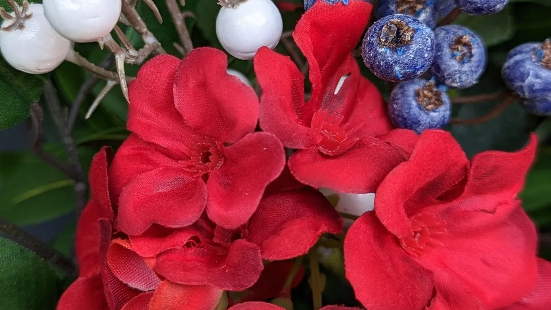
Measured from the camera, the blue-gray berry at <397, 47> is 134 mm away.
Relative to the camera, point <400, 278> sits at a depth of 126 mm.
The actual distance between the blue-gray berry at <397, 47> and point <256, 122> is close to 26 mm.
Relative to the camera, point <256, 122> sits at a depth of 128 mm.
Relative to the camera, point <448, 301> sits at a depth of 129 mm.
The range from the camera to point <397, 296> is 124 mm.
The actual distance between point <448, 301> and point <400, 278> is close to 9 mm.
